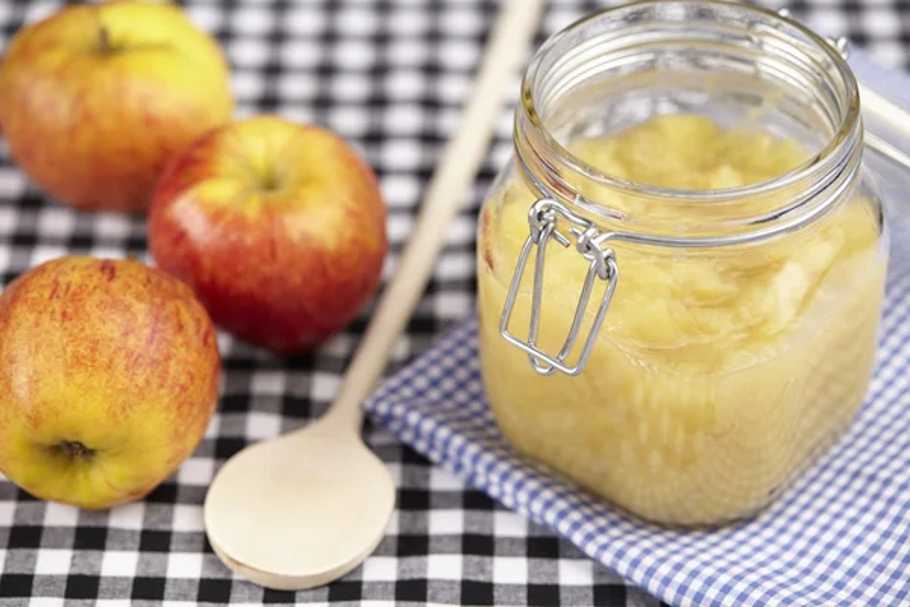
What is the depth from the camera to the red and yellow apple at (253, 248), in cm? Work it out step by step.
Opposite edges: (148, 233), (386, 233)
Physical size across the view: about 7.1 cm
Size in pixels = 386 - 148 = 238 px
Focal length: about 2600 px
Depth = focal length * physical size / size in pixels = 2600 * 7.1 / 238 = 77.6 cm
